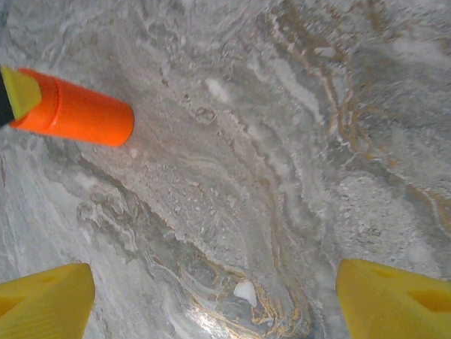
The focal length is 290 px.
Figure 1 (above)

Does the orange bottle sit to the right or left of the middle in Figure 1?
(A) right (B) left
(B)
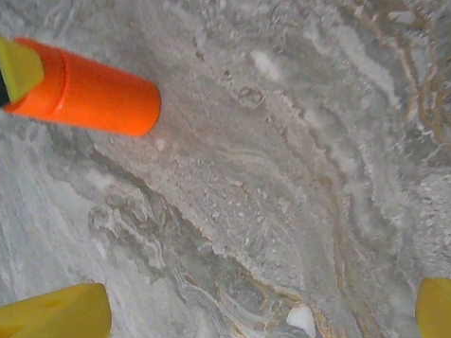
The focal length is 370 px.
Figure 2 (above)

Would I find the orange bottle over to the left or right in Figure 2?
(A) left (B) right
(A)
